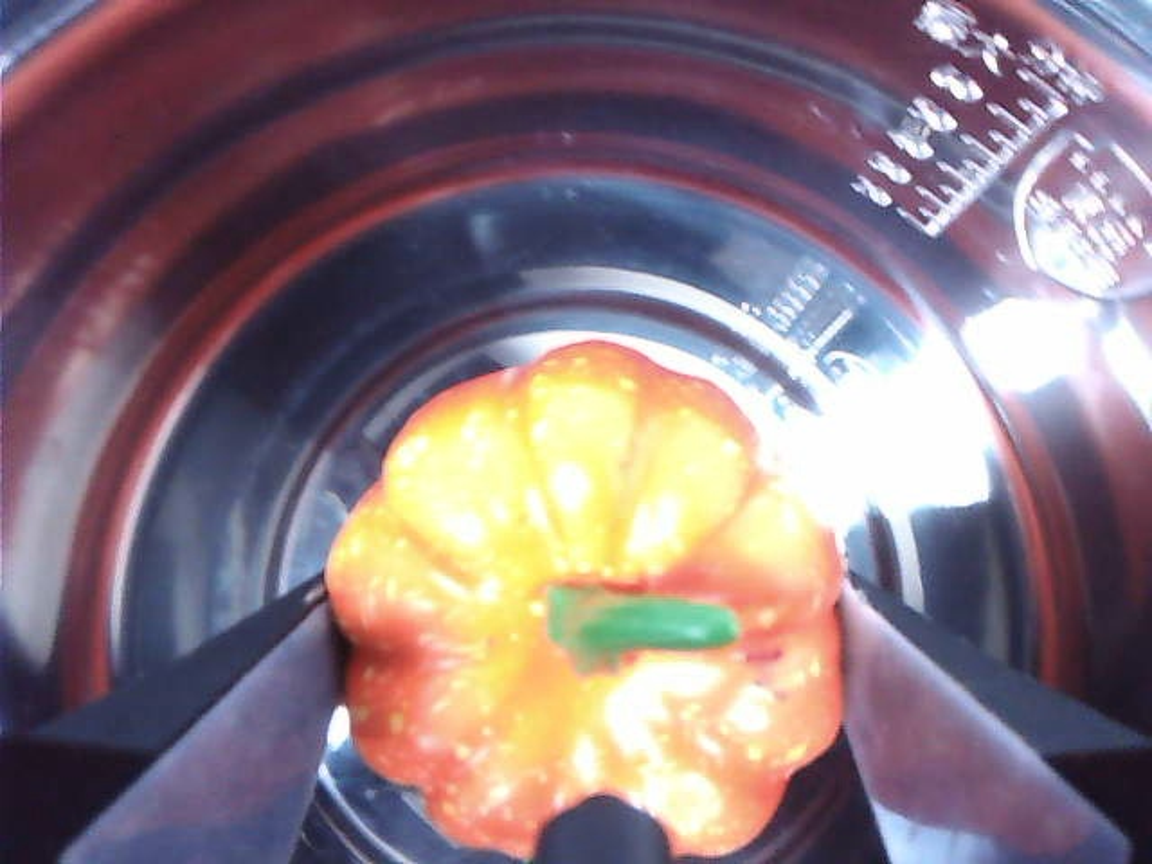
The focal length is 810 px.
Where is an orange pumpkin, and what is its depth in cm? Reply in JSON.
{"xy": [585, 630], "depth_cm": 10.5}
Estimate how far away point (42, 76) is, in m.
0.113
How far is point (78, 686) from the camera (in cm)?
14.5
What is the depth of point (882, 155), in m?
0.143
